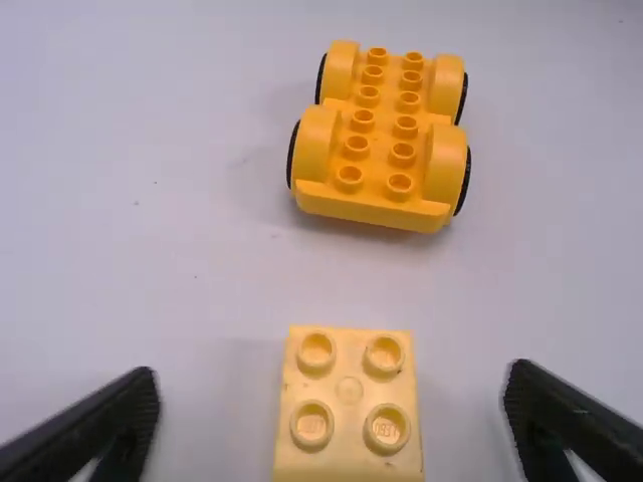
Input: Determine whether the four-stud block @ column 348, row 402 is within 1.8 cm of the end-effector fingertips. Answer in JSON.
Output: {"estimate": true}
